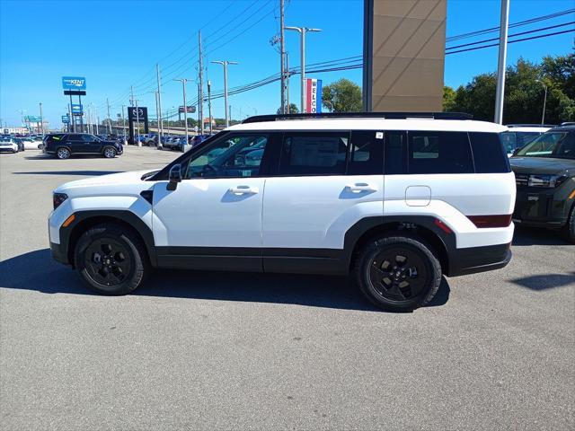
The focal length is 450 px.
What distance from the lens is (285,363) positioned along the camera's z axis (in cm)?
356

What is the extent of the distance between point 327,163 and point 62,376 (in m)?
2.90

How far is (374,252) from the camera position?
4.45 meters

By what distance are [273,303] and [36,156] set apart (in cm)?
3446

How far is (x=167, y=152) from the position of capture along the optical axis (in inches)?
2004

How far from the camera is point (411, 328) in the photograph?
165 inches

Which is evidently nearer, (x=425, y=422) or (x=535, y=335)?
(x=425, y=422)

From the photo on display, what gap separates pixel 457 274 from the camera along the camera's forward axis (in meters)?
4.53

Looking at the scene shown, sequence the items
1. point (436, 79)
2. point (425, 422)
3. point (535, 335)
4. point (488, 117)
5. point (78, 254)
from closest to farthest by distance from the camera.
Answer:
point (425, 422)
point (535, 335)
point (78, 254)
point (436, 79)
point (488, 117)

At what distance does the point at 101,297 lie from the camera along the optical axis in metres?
4.95

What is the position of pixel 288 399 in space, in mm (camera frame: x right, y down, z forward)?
(9, 1248, 3082)

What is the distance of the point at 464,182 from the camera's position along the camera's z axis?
4.31 meters

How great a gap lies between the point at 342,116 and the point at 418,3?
38.4 ft

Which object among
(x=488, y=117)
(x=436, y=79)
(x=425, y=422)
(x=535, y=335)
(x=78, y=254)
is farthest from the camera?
(x=488, y=117)

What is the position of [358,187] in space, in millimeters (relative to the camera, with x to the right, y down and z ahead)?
(687, -272, 4363)

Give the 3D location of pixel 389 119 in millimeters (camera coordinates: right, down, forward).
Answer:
(1033, -969, 4598)

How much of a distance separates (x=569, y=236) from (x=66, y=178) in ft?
55.1

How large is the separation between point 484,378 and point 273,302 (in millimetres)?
2201

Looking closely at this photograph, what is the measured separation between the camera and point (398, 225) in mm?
4488

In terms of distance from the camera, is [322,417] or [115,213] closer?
[322,417]

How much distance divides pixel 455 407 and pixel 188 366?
1945 millimetres

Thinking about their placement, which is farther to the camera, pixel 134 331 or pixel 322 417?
pixel 134 331

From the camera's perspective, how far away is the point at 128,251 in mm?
4844
